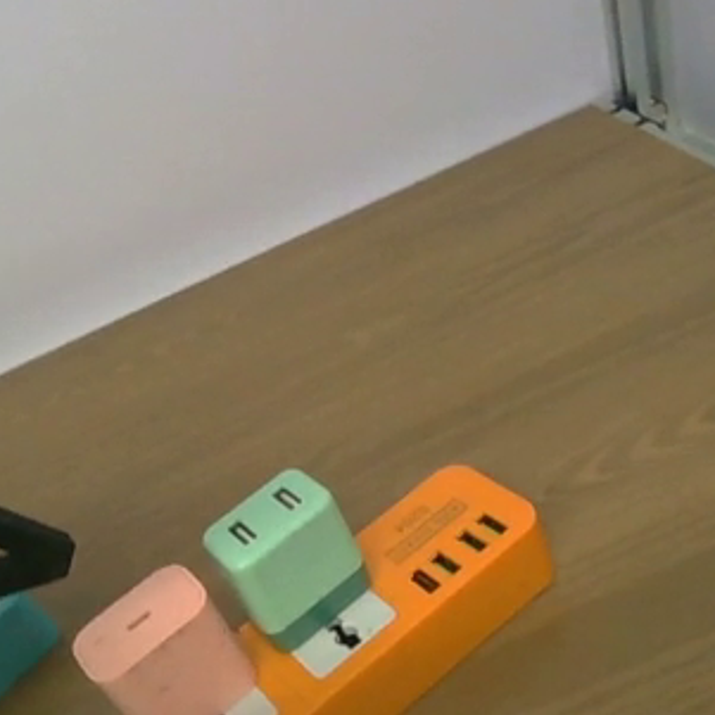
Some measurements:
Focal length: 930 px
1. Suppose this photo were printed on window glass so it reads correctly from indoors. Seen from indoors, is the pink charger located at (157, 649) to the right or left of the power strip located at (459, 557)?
left
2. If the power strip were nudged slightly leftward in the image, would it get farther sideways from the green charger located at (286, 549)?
no
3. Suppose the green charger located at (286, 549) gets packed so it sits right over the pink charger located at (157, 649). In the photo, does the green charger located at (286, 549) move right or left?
left
